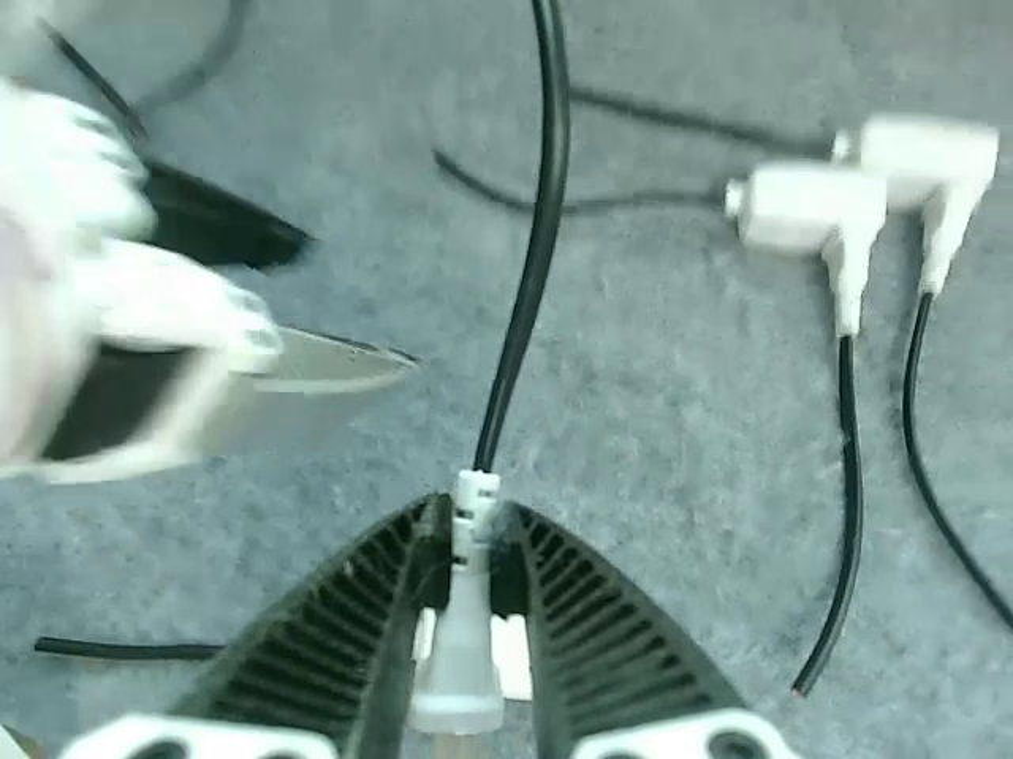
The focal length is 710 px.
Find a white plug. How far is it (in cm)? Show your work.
Position in the image: (796, 206)
Endpoints: (739, 226), (868, 257)
Size in the image = √((868 - 739)² + (257 - 226)²) = 133 px
True size ≈ 4.7 cm
Depth = focal length · true size / size in the image = 710 · 4.7 / 133 = 25.1 cm
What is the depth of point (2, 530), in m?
0.264
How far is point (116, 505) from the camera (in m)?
0.265
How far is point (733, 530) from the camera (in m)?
0.246
